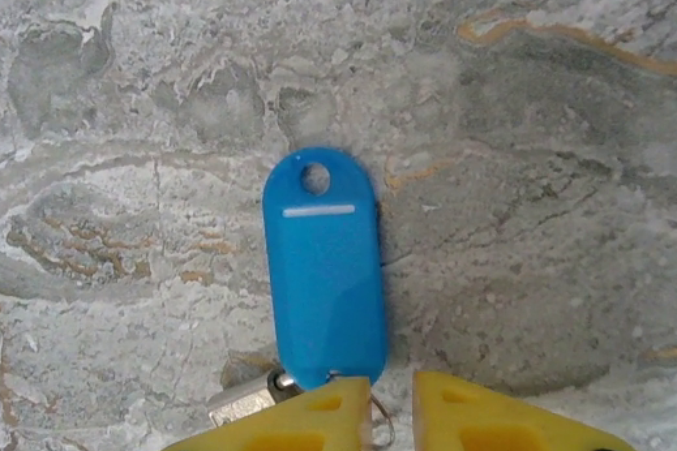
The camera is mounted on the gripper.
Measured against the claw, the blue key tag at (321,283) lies left.
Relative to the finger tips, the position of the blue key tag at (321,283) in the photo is higher.
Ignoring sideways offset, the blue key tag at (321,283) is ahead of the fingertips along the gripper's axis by 1.2 centimeters.
